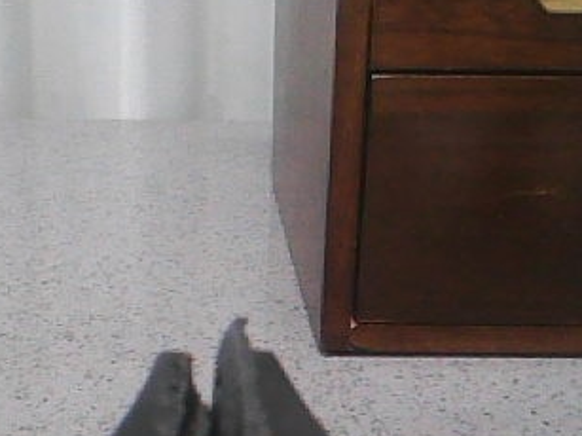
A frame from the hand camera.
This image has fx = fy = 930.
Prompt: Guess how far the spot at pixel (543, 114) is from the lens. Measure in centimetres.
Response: 35.3 cm

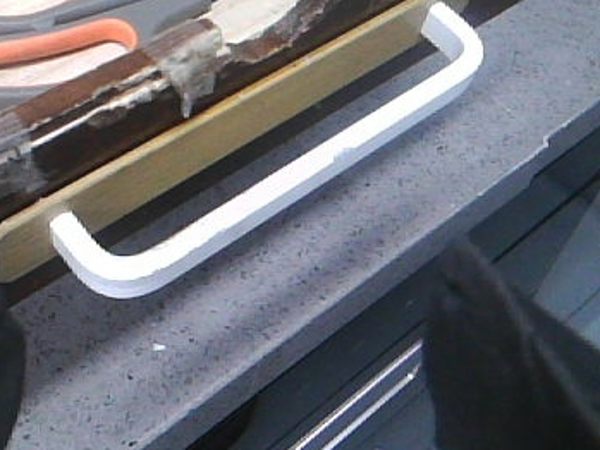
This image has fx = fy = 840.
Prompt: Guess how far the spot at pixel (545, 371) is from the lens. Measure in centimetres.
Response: 8.8 cm

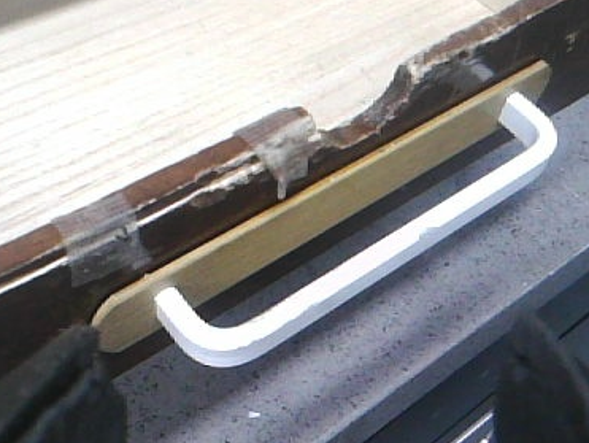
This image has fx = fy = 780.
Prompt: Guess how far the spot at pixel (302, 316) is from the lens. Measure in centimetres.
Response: 23.7 cm

